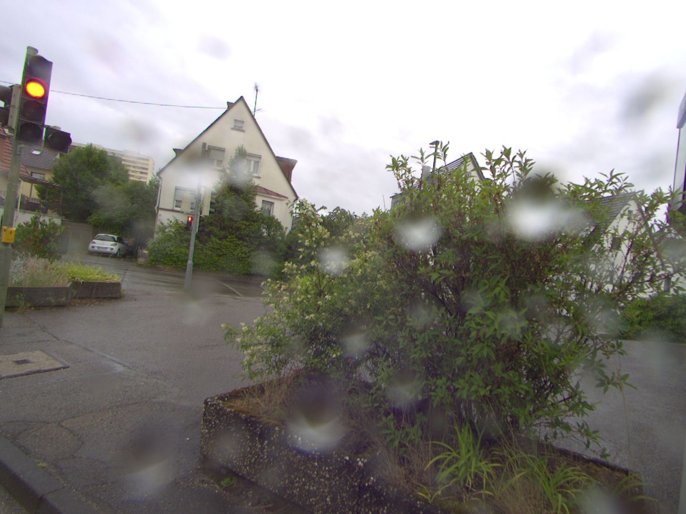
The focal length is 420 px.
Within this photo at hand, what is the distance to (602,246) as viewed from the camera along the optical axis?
2.44 metres

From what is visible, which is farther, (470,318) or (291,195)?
(291,195)

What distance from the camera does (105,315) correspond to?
7379mm

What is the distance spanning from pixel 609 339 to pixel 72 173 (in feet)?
144

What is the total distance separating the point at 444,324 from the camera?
272 cm

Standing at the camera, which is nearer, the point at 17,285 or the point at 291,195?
the point at 17,285

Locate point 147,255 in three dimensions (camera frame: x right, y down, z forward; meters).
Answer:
(-10.66, -0.03, 23.97)

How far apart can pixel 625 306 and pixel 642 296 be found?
0.18 meters

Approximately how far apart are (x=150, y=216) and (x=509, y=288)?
31.9 metres

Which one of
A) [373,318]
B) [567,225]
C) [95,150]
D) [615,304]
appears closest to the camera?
[567,225]

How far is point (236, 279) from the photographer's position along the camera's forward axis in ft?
79.2

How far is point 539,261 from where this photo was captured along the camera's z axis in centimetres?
193

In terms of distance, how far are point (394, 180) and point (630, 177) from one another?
1435 mm

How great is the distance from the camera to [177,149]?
3087 cm

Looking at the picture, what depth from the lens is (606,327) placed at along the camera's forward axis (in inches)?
82.4

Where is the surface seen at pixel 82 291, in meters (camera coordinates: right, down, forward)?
(-4.92, 0.64, 8.38)

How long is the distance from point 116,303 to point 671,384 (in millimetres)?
9855

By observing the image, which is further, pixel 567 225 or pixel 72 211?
pixel 72 211

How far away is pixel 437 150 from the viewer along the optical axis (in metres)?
2.40

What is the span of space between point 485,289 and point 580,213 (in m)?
0.55

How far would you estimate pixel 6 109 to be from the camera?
583 cm

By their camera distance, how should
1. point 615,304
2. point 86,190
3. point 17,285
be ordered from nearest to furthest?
point 615,304, point 17,285, point 86,190

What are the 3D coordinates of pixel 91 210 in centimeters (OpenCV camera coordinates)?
(-2178, -381, 3855)
